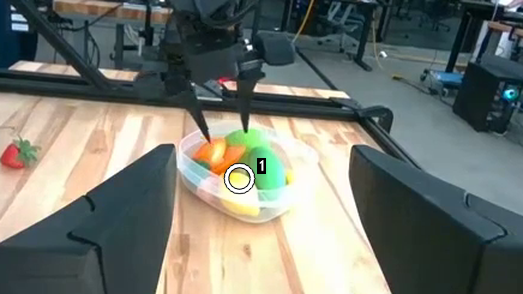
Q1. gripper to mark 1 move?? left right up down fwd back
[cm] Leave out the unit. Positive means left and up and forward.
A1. (+1.0, -19.3, +29.3)

